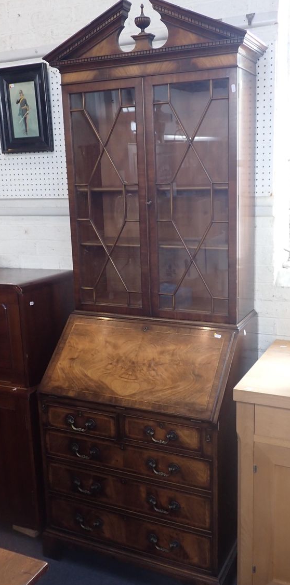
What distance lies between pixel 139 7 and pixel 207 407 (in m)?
1.91

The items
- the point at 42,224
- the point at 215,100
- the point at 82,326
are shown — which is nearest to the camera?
the point at 215,100

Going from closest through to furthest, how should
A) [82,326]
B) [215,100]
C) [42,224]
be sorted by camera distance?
[215,100]
[82,326]
[42,224]

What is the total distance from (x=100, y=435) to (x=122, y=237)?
0.87 meters

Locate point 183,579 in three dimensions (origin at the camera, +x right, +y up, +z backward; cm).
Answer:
(16, -117, -224)

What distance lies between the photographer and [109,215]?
2.49 m

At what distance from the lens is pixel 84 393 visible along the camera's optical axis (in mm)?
2348

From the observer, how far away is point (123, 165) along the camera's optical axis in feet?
7.81

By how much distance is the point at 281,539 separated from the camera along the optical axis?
2.05 metres

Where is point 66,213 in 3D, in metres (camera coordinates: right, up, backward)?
(-0.43, 0.43, -2.99)

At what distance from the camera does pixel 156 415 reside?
217cm

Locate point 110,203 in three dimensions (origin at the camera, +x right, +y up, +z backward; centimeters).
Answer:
(-16, 40, -248)

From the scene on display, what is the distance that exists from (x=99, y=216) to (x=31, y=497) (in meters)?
1.41

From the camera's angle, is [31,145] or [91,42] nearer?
[91,42]

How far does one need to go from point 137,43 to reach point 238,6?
1.79 ft

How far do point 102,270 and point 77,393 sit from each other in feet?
1.86

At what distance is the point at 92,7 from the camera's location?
9.01ft

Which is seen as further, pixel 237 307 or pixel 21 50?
pixel 21 50

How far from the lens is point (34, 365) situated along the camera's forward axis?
104 inches

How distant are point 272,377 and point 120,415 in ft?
2.09

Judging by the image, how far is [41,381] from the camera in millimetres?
2471

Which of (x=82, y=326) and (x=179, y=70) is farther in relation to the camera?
(x=82, y=326)

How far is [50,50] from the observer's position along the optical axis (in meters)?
2.89
